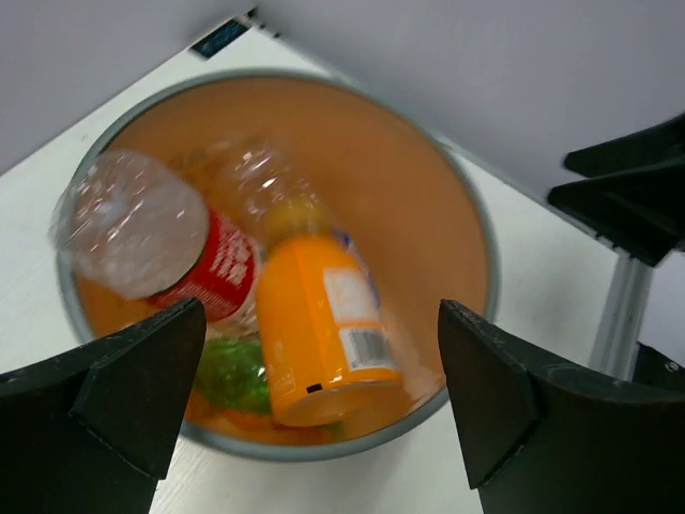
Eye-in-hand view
> So how far away from us is point column 21, row 36 in this picture (cm)?
39.8cm
> So how far away from us is point column 155, row 77 in this picture (cm)?
57.1cm
> So how far away from us is point column 517, row 432 in this picture (cm)?
8.3cm
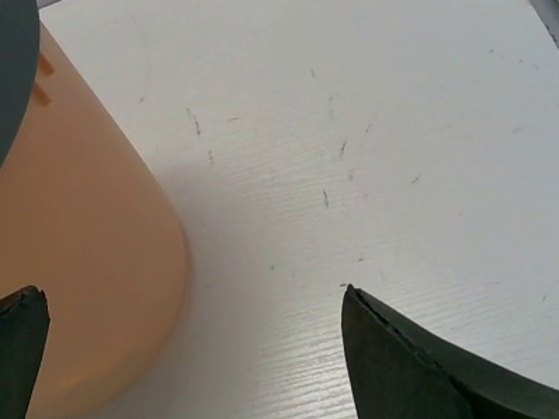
> So how far away from us is point column 393, row 369 in this picture (cm)?
10.8cm
> So how far away from us is point column 181, row 65 in this picture (cm)?
50.7cm
> So how far away from us is point column 218, row 355 in this picture (cm)?
37.2cm
